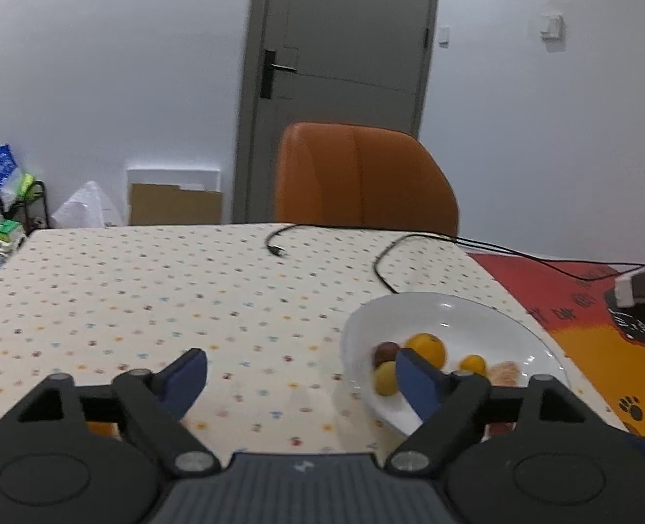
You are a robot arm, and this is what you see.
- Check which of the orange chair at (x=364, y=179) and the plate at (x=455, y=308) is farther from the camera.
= orange chair
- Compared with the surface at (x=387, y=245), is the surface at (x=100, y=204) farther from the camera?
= yes
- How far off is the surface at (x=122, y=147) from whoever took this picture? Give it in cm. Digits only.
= 150.5
